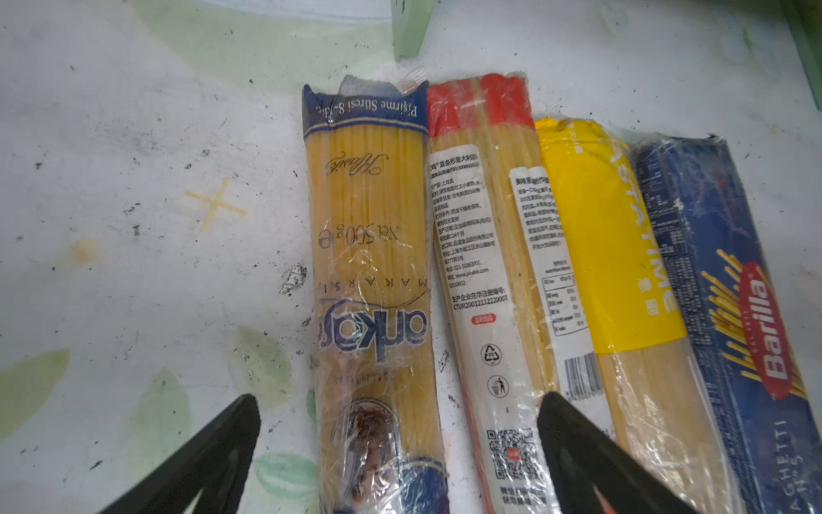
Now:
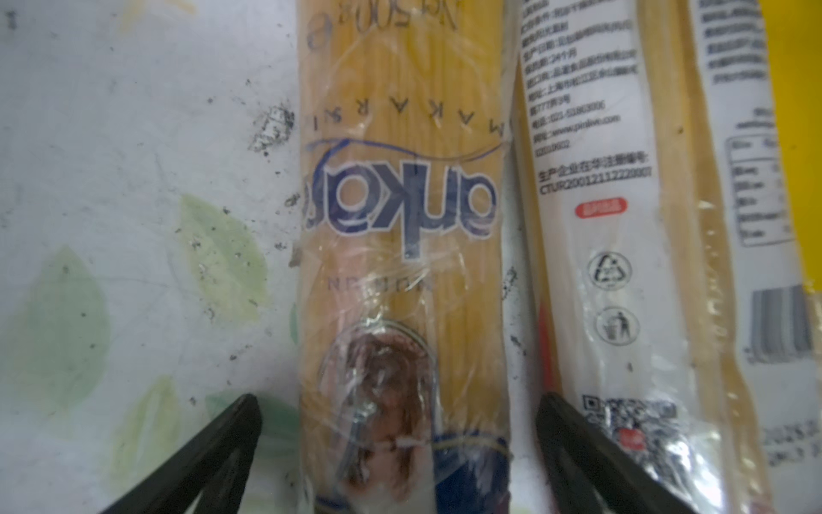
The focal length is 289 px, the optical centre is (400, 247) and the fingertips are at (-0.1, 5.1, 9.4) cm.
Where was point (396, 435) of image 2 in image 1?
[377, 465]
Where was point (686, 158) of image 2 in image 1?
[524, 289]
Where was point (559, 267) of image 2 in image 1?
[467, 352]
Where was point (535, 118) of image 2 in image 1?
[447, 266]
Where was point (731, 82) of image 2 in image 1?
[541, 248]
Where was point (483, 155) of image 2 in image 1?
[416, 299]
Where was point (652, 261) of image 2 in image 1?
[511, 348]
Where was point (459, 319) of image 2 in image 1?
[409, 393]
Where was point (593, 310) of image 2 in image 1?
[485, 378]
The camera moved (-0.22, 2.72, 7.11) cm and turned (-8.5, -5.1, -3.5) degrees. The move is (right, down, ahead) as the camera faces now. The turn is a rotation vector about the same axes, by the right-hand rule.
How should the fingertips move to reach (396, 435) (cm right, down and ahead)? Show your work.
Match in image 1: (377, 465)
Lens distortion: small, but non-square pixels can throw off triangulation
Estimated depth ≈ 7.1 cm
Right of the camera ≈ -0.1 cm
Down from the camera ≈ 4.3 cm
From the fingertips = (right, down, depth) - fingertips = (-0.1, 4.3, 7.1) - (-0.1, 5.1, 9.4) = (0.0, -0.8, -2.3) cm
Between the fingers? maybe
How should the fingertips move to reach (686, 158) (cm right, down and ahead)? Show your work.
Match in image 1: (524, 289)
Lens distortion: small
Without the rotation = (524, 289) rotated by (8.5, 5.1, 3.5) degrees = (552, 255)
Parallax in x = 552 - 686 = -134 px
Pixels from centre = 552 - 400 = 152 px
Depth = (focal length · move right - pixels from centre · move ahead) / parallax = (289 · (-0.22) - 152 · 7.11) / (-134) = (-63.58 - 1080.72) / (-134) = -1144.3 / (-134) = 8.5 cm
Right of the camera ≈ 8.5 cm
Down from the camera ≈ -2.4 cm
From the fingertips = (right, down, depth) - fingertips = (8.5, -2.4, 8.5) - (-0.1, 5.1, 9.4) = (8.6, -7.5, -0.9) cm
Between the fingers? no
